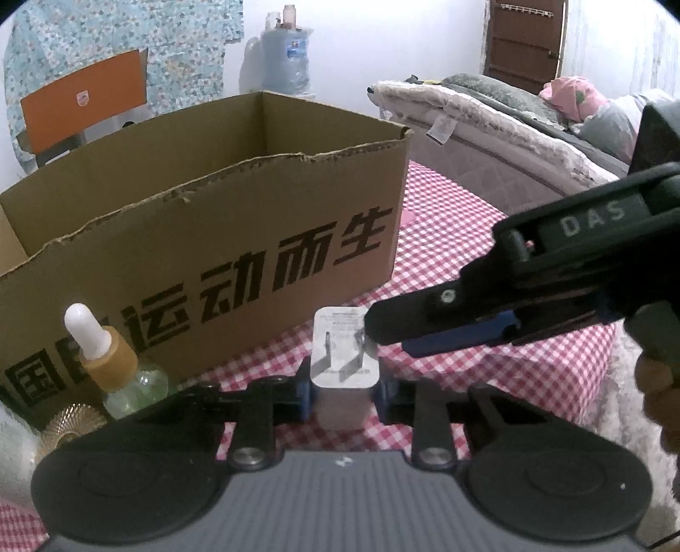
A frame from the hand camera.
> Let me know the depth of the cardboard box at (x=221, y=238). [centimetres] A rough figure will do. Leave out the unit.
13
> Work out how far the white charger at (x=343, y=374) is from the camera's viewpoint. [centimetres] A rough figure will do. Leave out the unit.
12
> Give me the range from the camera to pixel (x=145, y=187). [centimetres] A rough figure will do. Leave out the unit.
27
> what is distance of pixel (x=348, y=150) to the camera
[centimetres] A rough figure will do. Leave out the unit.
14
